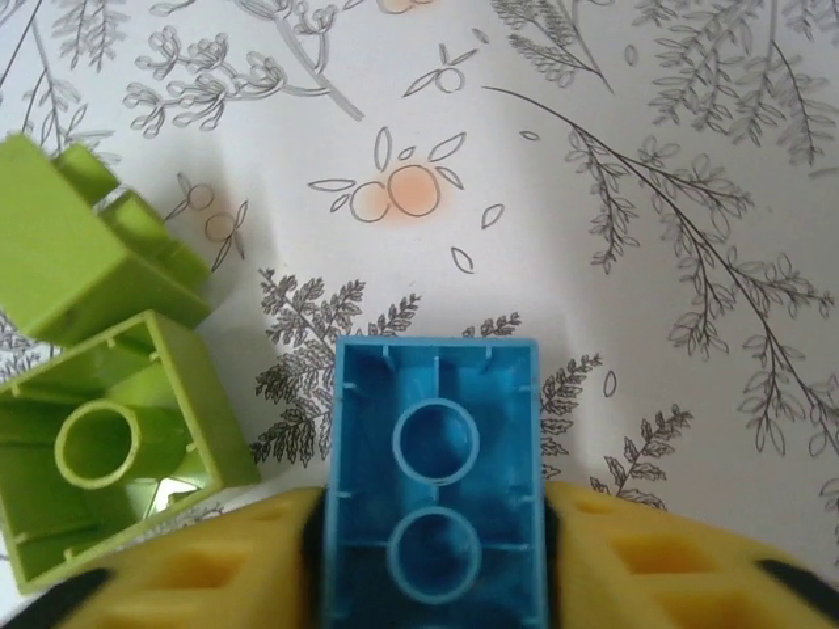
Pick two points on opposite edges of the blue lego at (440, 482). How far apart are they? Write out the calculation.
True span ≈ 3.3 cm
Edges: (331, 482), (542, 482)
Span in pixels = 542 - 331 = 211 px
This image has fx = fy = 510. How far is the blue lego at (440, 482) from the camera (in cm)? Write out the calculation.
Depth = focal length * true span / span in pixels = 510 * 3.3 / 211 = 8.0 cm
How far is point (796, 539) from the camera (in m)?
0.093
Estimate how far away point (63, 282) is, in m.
0.076
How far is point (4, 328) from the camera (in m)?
0.107
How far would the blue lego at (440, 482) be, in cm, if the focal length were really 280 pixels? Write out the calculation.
Depth = focal length * true span / span in pixels = 280 * 3.3 / 211 = 4.4 cm
